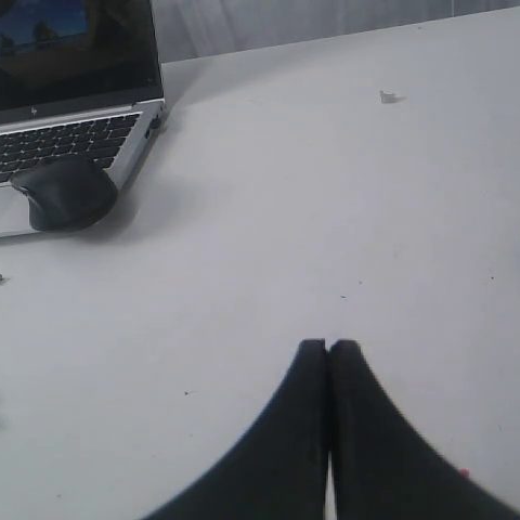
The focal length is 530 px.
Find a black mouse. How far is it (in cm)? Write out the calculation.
Position in the image: (70, 194)
Edge pixels: (51, 159), (84, 228)
Apparent size = √((84 - 51)² + (228 - 159)²) = 76 px
Real size ≈ 6.0 cm
Depth = focal length · real size / apparent size = 530 · 6.0 / 76 = 41.8 cm
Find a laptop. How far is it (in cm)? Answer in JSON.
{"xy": [68, 75], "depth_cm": 57.7}
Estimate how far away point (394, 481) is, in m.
0.066
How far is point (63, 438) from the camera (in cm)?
28.1
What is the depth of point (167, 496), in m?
0.246
